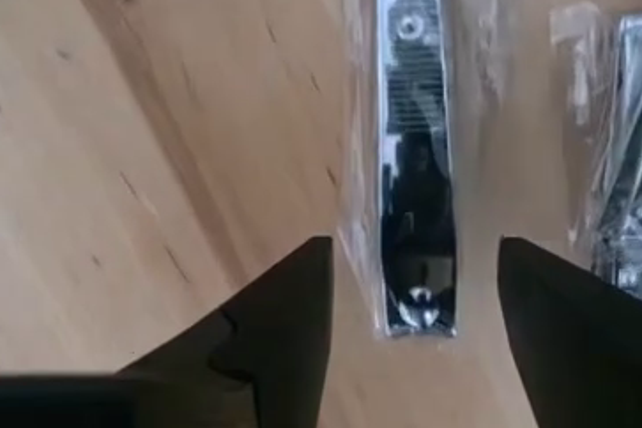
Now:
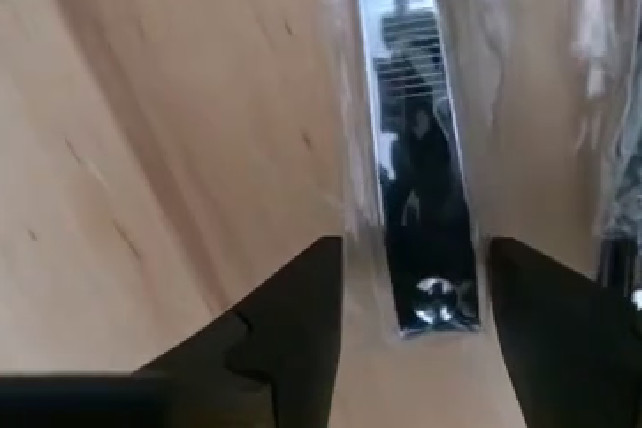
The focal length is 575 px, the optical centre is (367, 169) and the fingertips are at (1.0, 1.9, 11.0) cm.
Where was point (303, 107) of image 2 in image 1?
[328, 149]
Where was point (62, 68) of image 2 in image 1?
[122, 119]
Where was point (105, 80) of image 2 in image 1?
[158, 129]
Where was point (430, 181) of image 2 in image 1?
[425, 204]
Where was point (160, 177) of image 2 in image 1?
[205, 209]
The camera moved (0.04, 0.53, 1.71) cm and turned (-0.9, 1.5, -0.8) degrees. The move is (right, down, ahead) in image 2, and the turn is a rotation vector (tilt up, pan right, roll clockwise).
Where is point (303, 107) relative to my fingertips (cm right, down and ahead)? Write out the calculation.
Same point in image 1: (328, 149)
Lens distortion: small
Corrected for the turn = (328, 149) rotated by (0.9, -1.5, 0.8) degrees = (313, 139)
Disparity in y = 139 - 107 = 32 px
Pixels from centre = 139 - 169 = -30 px
Depth = (focal length * move down - pixels from centre * move ahead) / disparity = (575 * 0.53 - (-30) * 1.71) / 32 = (304.75 - (-51.3)) / 32 = 356.05 / 32 = 11.1 cm
Right of the camera = (x - centre x) * depth / focal length = (303 - 367) * 11.1 / 575 = -1.2 cm
Down from the camera = (y - centre y) * depth / focal length = (107 - 169) * 11.1 / 575 = -1.2 cm
Offset = (right, down, depth) - fingertips = (-1.2, -1.2, 11.1) - (1.0, 1.9, 11.0) = (-2.2, -3.1, 0.1) cm
Is that point where the fingertips would close? no
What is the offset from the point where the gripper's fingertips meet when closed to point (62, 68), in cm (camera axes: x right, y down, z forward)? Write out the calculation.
Same point in image 1: (122, 119)
Lens distortion: small
Corrected for the turn = (122, 119) rotated by (0.9, -1.5, 0.8) degrees = (104, 106)
Disparity in x = 104 - 62 = 42 px
Pixels from centre = 104 - 367 = -263 px
Depth = (focal length * move right - pixels from centre * move ahead) / disparity = (575 * 0.04 - (-263) * 1.71) / 42 = (23 - (-449.73)) / 42 = 472.73 / 42 = 11.3 cm
Right of the camera = (x - centre x) * depth / focal length = (62 - 367) * 11.3 / 575 = -6.0 cm
Down from the camera = (y - centre y) * depth / focal length = (68 - 169) * 11.3 / 575 = -2.0 cm
Offset = (right, down, depth) - fingertips = (-6.0, -2.0, 11.3) - (1.0, 1.9, 11.0) = (-7.0, -3.9, 0.3) cm
Is that point where the fingertips would close? no
